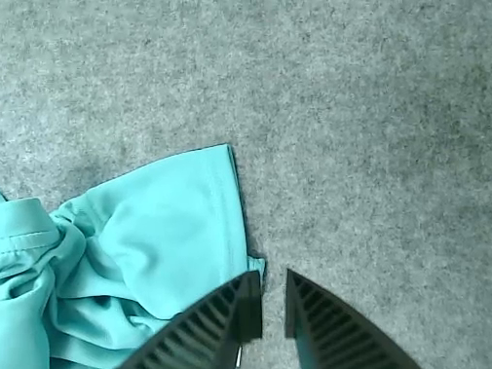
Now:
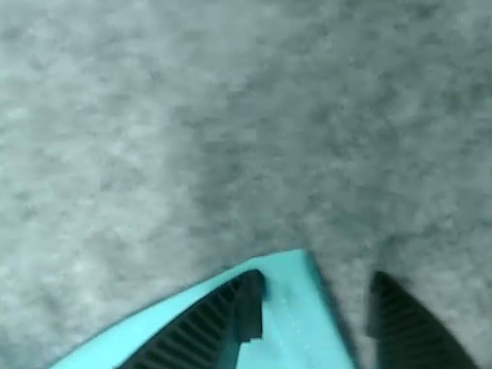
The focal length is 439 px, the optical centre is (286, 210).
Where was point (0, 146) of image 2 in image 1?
[128, 81]
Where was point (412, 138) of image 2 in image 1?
[283, 110]
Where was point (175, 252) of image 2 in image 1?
[181, 138]
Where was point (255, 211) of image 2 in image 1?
[218, 127]
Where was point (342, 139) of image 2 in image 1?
[257, 105]
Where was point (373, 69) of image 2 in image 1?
[273, 82]
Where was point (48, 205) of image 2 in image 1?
[137, 108]
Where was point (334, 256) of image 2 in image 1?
[244, 153]
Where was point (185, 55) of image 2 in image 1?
[208, 63]
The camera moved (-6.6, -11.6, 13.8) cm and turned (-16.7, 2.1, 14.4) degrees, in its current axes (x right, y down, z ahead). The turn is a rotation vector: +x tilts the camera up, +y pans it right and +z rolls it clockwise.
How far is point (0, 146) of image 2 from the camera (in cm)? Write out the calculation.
Match in image 1: (128, 81)
Lens distortion: small
Without the rotation = (128, 81) rotated by (16.7, -2.1, -14.4) degrees = (39, -22)
Disparity in y = -22 − 146 = -168 px
Pixels from centre = -22 − 210 = -232 px
Depth = (focal length × move down − pixels from centre × move ahead) / disparity = (439 × (-11.6) − (-232) × 13.8) / (-168) = (-5092.4 − (-3201.6)) / (-168) = -1890.8 / (-168) = 11.3 cm
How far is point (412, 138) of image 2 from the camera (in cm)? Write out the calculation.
Match in image 1: (283, 110)
Lens distortion: small
Without the rotation = (283, 110) rotated by (16.7, -2.1, -14.4) degrees = (220, -31)
Disparity in x = 220 − 412 = -192 px
Pixels from centre = 220 − 286 = -66 px
Depth = (focal length × move right − pixels from centre × move ahead) / disparity = (439 × (-6.6) − (-66) × 13.8) / (-192) = (-2897.4 − (-910.8)) / (-192) = -1986.6 / (-192) = 10.3 cm
